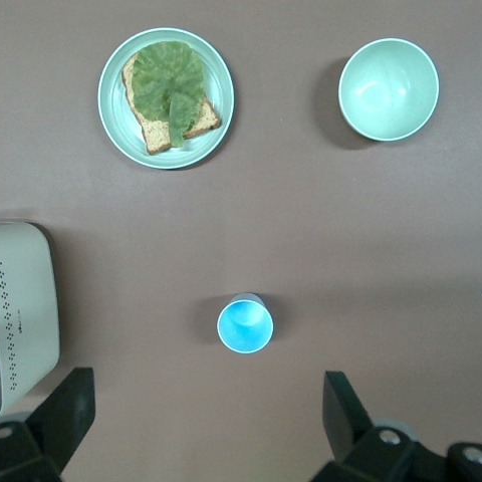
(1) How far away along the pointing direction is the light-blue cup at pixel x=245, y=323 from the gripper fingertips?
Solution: 431 mm
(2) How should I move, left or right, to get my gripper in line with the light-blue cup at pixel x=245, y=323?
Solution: right
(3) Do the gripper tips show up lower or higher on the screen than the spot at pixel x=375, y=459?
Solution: higher
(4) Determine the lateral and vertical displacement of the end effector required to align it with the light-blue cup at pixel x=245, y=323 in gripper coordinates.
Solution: right: 27 mm and down: 97 mm
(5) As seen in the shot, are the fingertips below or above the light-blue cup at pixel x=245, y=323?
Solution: below
